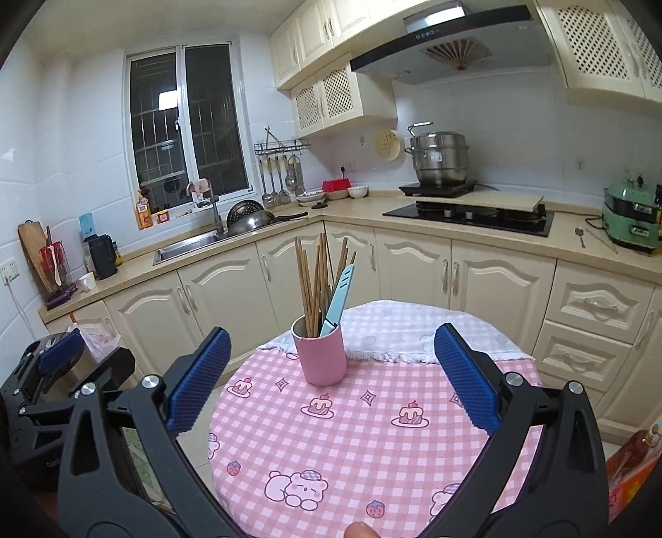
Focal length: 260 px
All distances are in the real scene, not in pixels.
The distance separating point (184, 129) and point (285, 289) is roughly 1346 millimetres.
From the look of it, point (358, 353) is 468 millimetres from the camera.
The depth of point (285, 289) is 1429 millimetres.
The depth of point (215, 214) is 1519 millimetres.
